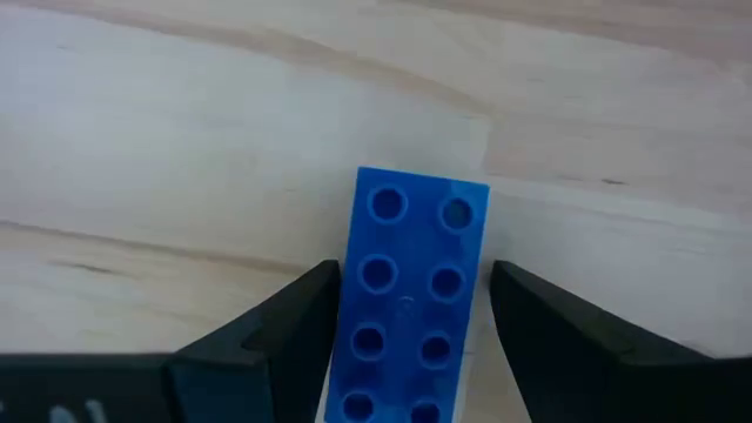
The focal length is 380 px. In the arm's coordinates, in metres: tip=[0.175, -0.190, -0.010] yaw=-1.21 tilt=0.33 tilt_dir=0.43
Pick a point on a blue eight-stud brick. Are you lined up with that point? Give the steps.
Blue eight-stud brick: at (411, 295)
Spot straight below the gripper: (418, 279)
Offset right in the image: about -0.003 m
Offset up in the image: about 0.000 m
Image right, in the arm's axes = (cos(yaw), sin(yaw)) = (cos(-1.21), sin(-1.21)) = (0.353, -0.936)
Image up, in the arm's axes = (-sin(yaw), cos(yaw)) = (0.936, 0.353)
Move = offset right * image right + offset up * image up = -0.003 * (0.353, -0.936) + 0.000 * (0.936, 0.353) = (-0.001, 0.003) m
Target = tip + move = (0.175, -0.190) + (-0.001, 0.003) = (0.174, -0.187) m
Distance to move = sqrt((-0.001)^2 + 0.003^2) = 0.003 m
Lined up (within 0.02 m)? 0.003 < 0.02, so yes
